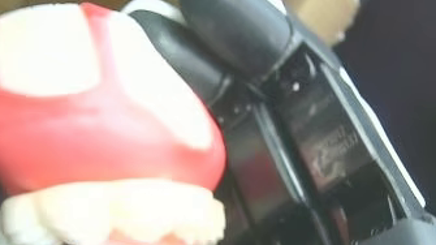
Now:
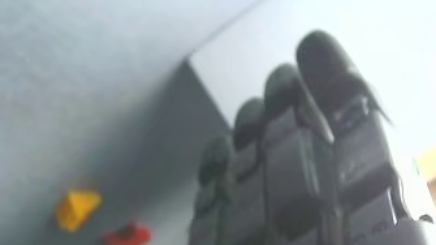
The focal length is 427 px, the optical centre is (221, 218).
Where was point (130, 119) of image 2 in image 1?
out of view
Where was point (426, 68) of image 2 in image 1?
out of view
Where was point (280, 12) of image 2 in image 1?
out of view
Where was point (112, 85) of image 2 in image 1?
out of view
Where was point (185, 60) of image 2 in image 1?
out of view
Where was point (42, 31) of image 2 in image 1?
out of view
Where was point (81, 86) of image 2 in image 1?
out of view
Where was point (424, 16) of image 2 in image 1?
out of view
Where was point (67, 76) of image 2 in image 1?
out of view
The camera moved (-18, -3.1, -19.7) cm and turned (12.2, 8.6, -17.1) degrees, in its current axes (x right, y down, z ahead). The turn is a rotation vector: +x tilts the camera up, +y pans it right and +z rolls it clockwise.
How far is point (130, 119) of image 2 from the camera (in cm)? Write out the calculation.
In image 1: out of view, so can't triangulate
Depth by eye: about 34.8 cm
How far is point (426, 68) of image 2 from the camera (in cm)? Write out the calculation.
In image 1: out of view, so can't triangulate
Depth by eye: about 25.5 cm
